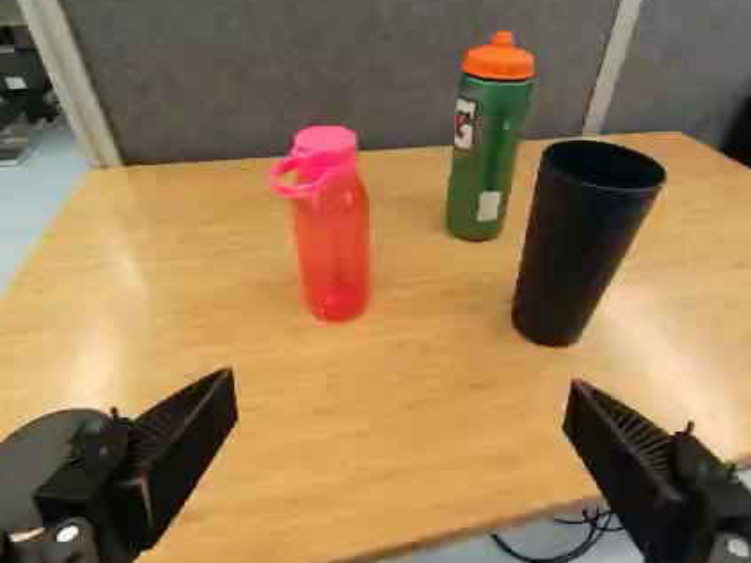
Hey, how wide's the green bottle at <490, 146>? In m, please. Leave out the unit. 0.070
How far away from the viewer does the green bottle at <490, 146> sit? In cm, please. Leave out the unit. 44.7
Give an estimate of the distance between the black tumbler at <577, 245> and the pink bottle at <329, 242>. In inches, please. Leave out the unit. 7.9
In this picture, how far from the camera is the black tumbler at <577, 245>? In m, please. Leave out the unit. 0.320
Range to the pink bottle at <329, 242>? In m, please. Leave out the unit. 0.364
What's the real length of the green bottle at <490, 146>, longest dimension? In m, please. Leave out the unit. 0.219
